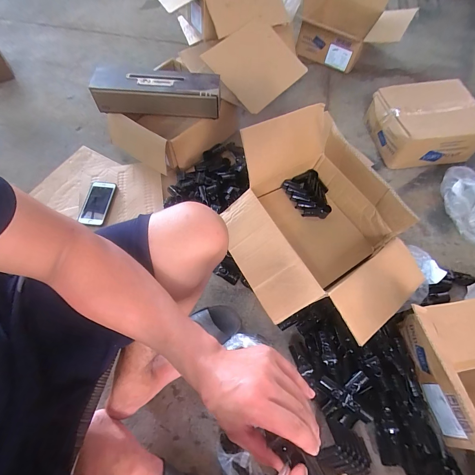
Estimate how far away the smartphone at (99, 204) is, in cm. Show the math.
Edges: (105, 182), (89, 226)
Actual span across the line of sight: about 15.2 cm
Span in pixels = sqrt((105 - 89)^2 + (226 - 182)^2) = 47 px
Focal length: about 270 px
Distance = focal length * actual span / span in pixels = 270 * 15.2 / 47 = 87.3 cm
